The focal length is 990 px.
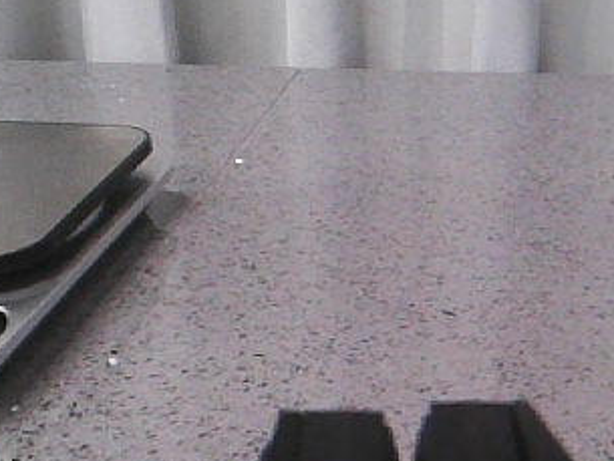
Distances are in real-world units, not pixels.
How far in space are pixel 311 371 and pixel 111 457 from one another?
0.073 metres

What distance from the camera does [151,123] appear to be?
606 mm

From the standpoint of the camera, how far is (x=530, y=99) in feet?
2.100

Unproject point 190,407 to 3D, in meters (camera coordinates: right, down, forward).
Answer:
(-0.037, 0.056, 0.319)

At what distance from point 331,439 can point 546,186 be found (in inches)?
16.19

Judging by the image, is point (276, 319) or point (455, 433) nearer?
point (455, 433)

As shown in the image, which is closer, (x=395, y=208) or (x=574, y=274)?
(x=574, y=274)

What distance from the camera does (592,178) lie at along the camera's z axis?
0.499m

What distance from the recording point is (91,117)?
622mm

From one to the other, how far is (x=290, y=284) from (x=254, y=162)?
15.1 centimetres

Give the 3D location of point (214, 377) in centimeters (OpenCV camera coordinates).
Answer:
(-3.1, 4.9, 33.5)

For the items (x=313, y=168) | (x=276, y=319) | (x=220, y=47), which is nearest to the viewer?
(x=276, y=319)

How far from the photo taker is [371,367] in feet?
1.108

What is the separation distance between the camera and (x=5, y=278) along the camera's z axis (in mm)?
353

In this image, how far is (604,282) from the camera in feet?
1.283

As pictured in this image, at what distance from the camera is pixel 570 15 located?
699mm

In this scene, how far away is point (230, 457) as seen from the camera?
11.58 inches

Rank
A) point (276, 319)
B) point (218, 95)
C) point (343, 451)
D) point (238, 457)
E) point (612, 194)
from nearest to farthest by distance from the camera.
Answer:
point (343, 451) → point (238, 457) → point (276, 319) → point (612, 194) → point (218, 95)

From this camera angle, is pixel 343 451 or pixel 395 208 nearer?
pixel 343 451

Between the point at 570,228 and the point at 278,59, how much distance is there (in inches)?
13.78

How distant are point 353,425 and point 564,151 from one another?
18.23 inches

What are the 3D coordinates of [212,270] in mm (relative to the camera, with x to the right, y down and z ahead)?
(-39, 16, 411)

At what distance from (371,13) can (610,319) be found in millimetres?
416
